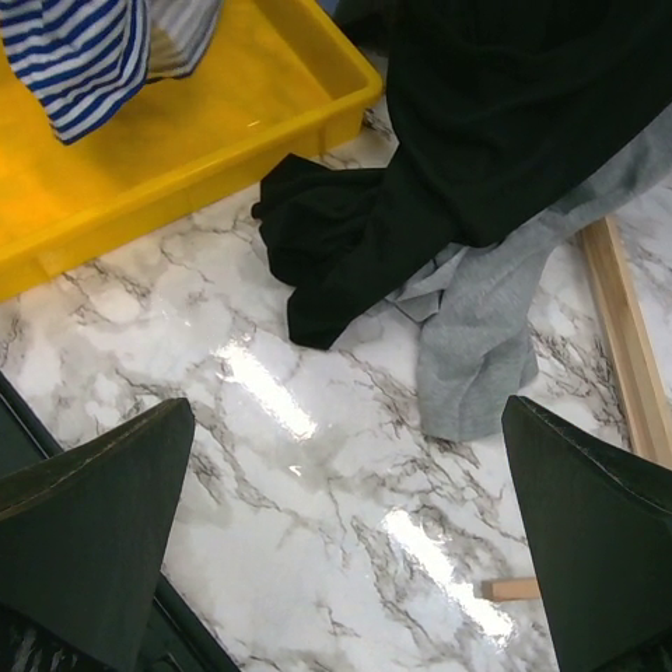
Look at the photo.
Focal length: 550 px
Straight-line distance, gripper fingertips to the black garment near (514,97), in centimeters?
approximately 28.0 centimeters
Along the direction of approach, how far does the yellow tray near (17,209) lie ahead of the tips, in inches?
approximately 11.5 inches
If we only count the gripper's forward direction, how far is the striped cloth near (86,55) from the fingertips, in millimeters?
approximately 276 millimeters
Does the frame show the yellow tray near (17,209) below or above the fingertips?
above
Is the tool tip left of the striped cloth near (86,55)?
no
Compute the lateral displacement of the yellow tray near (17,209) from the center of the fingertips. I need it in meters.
left 0.281 meters
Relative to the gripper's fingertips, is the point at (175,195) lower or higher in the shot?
higher
